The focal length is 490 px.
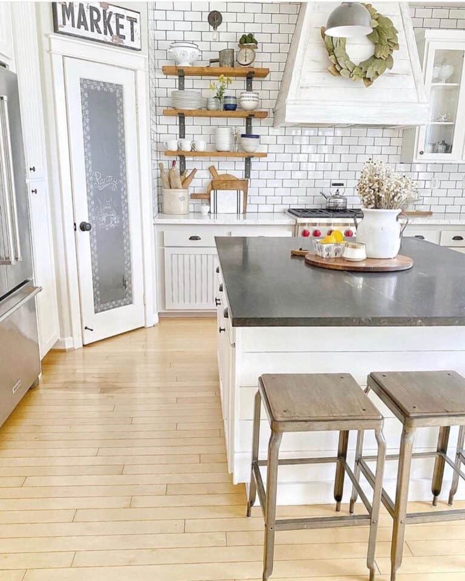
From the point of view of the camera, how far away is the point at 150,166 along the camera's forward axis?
162 inches

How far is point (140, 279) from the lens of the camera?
4215mm

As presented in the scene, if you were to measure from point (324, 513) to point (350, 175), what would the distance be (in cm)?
370

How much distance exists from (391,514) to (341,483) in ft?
1.16

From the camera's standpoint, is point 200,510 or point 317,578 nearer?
point 317,578

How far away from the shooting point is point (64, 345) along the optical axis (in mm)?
3811

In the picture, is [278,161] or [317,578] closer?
[317,578]

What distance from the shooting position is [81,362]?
358 centimetres

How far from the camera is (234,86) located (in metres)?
4.69

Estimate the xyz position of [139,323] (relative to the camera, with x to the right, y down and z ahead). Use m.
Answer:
(-0.82, 0.29, 4.32)

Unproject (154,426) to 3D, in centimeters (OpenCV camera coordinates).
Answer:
(-43, 76, 272)

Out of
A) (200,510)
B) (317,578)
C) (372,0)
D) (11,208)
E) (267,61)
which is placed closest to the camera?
(317,578)

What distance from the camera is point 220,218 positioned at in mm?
4395

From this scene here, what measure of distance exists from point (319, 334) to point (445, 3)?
13.6ft

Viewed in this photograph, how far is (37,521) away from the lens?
199cm

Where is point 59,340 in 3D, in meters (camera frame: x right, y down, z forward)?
(-1.35, 0.39, 3.81)

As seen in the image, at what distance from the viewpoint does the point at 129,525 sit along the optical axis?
1.97 m

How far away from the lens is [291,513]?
2029 mm

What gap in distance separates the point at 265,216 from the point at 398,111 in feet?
4.68

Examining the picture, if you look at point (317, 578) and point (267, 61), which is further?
point (267, 61)

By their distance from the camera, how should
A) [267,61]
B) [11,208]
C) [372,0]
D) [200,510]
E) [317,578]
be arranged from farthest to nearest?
1. [267,61]
2. [372,0]
3. [11,208]
4. [200,510]
5. [317,578]

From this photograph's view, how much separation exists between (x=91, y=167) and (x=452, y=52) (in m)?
3.38

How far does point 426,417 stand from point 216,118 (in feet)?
12.8
